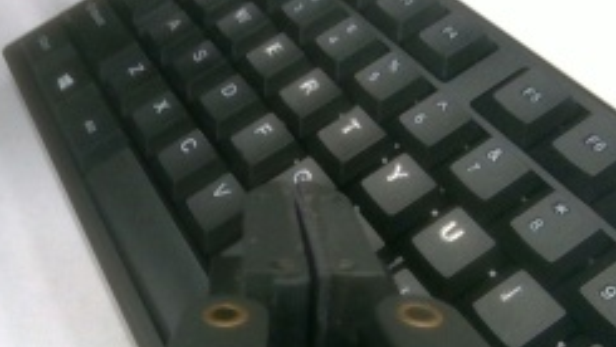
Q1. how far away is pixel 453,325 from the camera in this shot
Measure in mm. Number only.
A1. 69

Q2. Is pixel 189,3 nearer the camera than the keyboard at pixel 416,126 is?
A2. No.

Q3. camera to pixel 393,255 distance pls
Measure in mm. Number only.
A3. 130

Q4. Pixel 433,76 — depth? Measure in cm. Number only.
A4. 15.5

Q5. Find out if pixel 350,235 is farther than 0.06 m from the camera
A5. Yes.

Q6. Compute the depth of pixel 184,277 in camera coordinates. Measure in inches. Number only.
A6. 5.2

